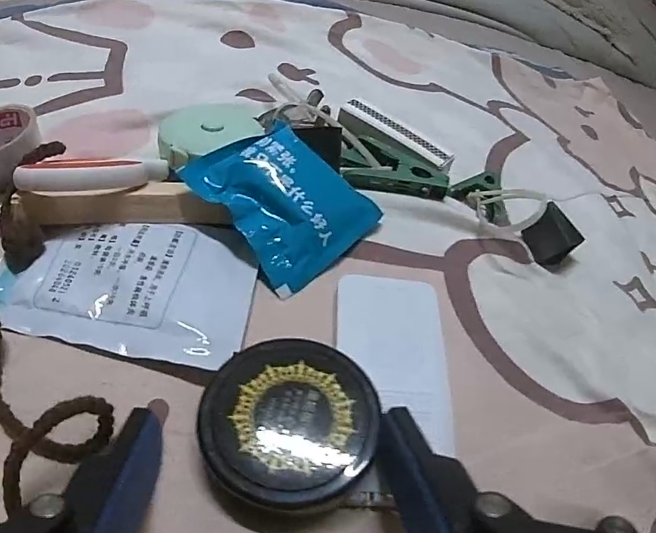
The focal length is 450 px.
[request] Order the spot at pixel <73, 393> and the spot at pixel <162, 173> by distance to the camera: which is closest?
[reply] the spot at pixel <73, 393>
[request] Distance of the spot at pixel <533, 500> from the lens?
[reply] 12.2 cm
[request] Say whether the spot at pixel <554, 387> is located less than 33 cm from the camera that shot this. True or false?
[reply] true
[request] the depth at the spot at pixel <162, 309>?
[reply] 13.7 cm
[request] Find the real distance, not the image one, between the spot at pixel <73, 393> and the spot at pixel <162, 173>.
[reply] 9.7 cm
[request] Say whether the spot at pixel <593, 365> sits closer to the lens than the spot at pixel <229, 532> does. True or false?
[reply] false
[request] Please determine how far apart the spot at pixel <593, 365> and the spot at pixel <533, 500> are.
[reply] 7.5 cm
